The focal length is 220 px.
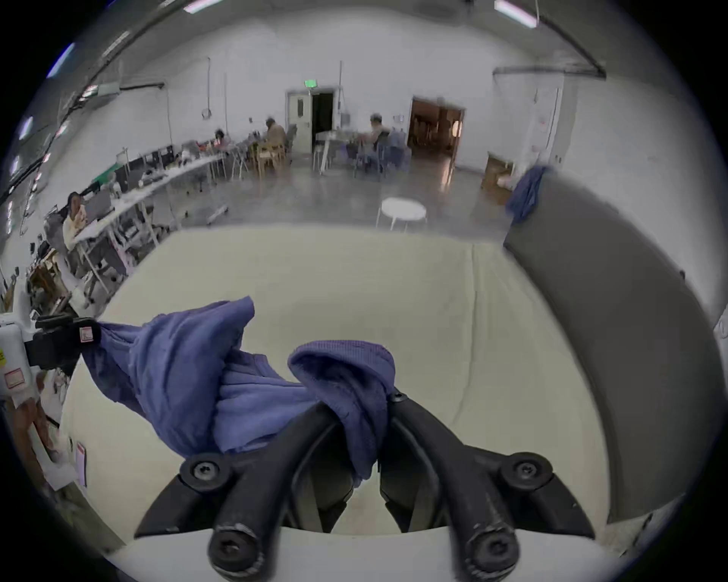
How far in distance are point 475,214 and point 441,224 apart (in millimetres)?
963

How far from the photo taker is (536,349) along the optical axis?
1.749ft

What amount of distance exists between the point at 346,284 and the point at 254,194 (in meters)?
3.024

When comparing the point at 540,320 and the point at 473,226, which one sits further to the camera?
the point at 473,226

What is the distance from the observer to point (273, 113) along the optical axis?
441.1 cm

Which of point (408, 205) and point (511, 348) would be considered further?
point (408, 205)

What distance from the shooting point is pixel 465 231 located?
227.4 centimetres

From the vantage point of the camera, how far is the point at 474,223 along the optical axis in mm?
2518

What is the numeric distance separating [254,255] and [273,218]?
5.311 ft

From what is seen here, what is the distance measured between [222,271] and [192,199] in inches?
141.64

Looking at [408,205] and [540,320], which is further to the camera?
[408,205]

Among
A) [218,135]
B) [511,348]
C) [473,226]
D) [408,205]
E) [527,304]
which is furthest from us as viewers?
[218,135]

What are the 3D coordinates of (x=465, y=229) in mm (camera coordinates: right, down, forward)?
(1219, -749, 2342)

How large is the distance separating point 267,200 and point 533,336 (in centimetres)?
308.6

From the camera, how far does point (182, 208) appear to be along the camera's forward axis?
2500 mm

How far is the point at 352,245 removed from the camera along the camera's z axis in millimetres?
889

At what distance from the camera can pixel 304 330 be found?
559mm

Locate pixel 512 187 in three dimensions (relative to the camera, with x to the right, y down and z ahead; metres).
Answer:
(2.782, -1.950, 3.108)

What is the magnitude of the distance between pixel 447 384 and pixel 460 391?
3.6cm

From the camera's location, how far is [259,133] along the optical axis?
4523 millimetres

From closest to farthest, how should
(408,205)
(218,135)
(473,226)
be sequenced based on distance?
(408,205) → (473,226) → (218,135)

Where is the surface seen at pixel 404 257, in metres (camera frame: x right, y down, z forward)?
(0.164, -0.136, 0.849)

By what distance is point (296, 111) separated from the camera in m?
4.522
